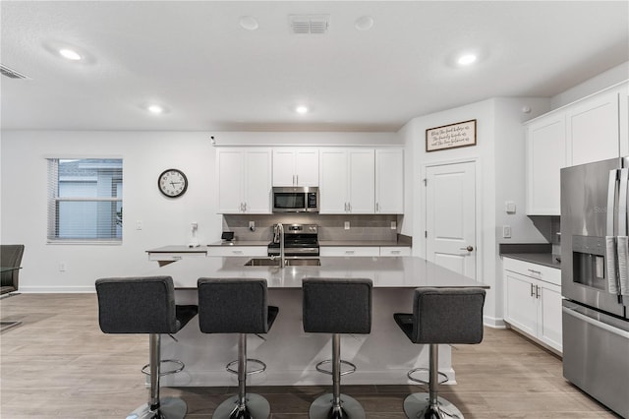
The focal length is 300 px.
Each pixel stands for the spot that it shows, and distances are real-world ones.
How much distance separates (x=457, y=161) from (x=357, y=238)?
193cm

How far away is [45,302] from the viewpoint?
447 cm

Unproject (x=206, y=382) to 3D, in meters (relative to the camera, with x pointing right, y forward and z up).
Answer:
(-0.84, 2.36, -1.35)

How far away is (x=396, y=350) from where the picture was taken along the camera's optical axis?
2.37m

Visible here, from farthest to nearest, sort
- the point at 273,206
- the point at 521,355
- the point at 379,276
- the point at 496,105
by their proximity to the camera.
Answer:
the point at 273,206
the point at 496,105
the point at 521,355
the point at 379,276

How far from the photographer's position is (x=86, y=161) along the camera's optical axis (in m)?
5.07

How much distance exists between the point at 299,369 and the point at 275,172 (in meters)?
2.94

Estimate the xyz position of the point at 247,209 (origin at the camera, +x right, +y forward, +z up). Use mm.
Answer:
(-1033, 4629, -8)

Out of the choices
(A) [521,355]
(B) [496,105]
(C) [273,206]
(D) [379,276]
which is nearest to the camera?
(D) [379,276]

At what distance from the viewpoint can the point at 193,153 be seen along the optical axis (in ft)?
16.4

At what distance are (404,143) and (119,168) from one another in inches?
185

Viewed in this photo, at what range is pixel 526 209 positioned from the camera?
137 inches

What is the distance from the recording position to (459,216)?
3.81 m

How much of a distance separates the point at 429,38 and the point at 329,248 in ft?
9.47

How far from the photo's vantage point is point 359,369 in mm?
2363

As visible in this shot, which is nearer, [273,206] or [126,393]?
[126,393]

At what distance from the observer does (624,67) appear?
8.84 ft

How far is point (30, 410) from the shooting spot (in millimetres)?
2090

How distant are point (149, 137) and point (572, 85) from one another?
572 centimetres

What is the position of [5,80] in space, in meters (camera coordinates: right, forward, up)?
(-3.14, 3.07, 1.31)

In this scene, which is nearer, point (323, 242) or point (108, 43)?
point (108, 43)

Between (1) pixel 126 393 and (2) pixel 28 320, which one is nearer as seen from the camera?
(1) pixel 126 393

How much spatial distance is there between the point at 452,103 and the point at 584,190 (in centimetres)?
193
